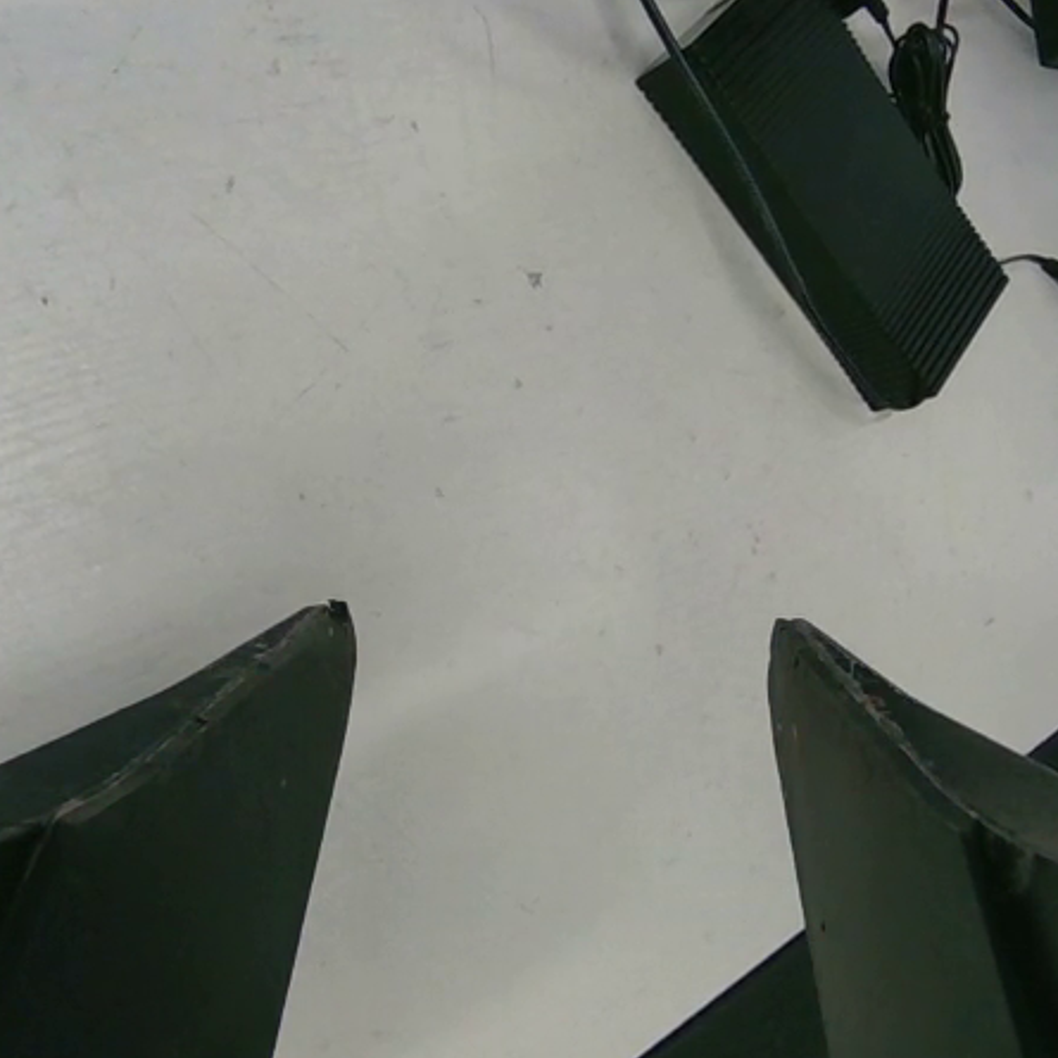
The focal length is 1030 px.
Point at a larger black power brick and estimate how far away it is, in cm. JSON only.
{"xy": [902, 272], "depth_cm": 33.8}
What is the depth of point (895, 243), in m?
0.337
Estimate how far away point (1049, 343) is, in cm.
42.5
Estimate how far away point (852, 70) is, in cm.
33.2
